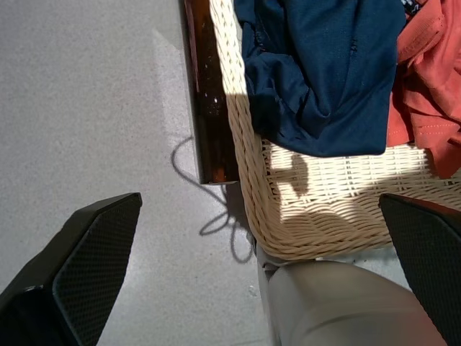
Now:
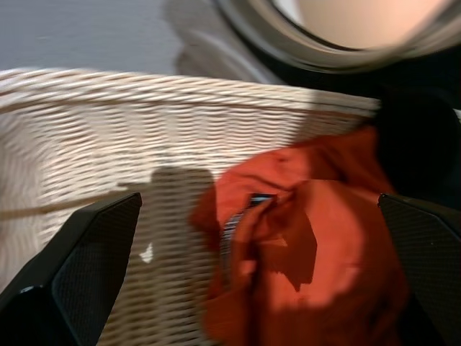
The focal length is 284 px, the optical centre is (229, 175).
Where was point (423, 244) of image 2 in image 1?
on the gripper
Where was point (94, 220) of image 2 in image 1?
on the gripper
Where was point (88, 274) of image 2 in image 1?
on the gripper
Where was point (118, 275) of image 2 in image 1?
on the gripper
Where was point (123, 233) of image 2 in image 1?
on the gripper
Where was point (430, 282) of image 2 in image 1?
on the gripper
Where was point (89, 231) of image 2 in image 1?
on the gripper
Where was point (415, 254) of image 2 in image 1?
on the gripper
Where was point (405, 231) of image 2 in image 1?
on the gripper
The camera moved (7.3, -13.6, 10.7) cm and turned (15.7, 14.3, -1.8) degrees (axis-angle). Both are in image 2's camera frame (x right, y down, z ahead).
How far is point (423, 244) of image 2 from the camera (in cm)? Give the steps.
Same point in image 1: it moves with the camera, so can't triangulate
Depth ~ 8.3 cm
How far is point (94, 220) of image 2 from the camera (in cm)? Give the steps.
Same point in image 1: it moves with the camera, so can't triangulate
Depth ~ 7.9 cm
